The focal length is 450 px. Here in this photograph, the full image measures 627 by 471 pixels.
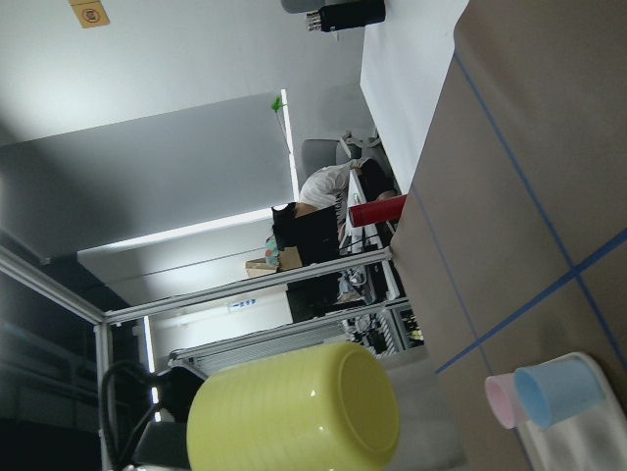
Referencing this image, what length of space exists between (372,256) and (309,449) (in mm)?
1216

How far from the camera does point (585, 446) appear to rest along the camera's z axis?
24.95 inches

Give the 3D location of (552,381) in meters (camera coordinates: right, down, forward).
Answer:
(0.295, 0.183, 0.562)

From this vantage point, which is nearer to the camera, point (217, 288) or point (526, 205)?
point (526, 205)

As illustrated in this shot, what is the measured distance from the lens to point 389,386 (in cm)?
25.3

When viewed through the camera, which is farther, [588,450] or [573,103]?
[588,450]

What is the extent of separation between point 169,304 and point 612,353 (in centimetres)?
115.8

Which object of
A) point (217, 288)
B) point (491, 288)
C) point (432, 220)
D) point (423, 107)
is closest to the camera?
point (491, 288)

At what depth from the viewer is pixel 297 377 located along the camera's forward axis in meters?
0.236

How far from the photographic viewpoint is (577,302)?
578 mm

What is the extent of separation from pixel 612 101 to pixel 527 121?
5.72 inches

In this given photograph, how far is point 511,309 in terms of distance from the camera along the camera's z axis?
2.466 feet

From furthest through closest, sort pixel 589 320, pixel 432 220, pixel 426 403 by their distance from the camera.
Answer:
1. pixel 426 403
2. pixel 432 220
3. pixel 589 320

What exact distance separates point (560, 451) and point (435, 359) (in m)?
0.547

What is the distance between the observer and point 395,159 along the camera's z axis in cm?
150.5

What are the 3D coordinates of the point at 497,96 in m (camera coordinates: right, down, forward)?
(0.261, -0.196, 0.648)

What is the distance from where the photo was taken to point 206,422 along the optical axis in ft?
0.823

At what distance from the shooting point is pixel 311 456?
21.6 cm

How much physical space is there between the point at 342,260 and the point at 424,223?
394mm

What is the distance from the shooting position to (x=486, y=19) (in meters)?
0.630

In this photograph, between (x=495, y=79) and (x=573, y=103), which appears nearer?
(x=573, y=103)

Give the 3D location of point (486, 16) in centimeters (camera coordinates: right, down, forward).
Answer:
(23.9, -30.3, 62.9)

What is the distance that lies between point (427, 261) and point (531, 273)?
45.2cm
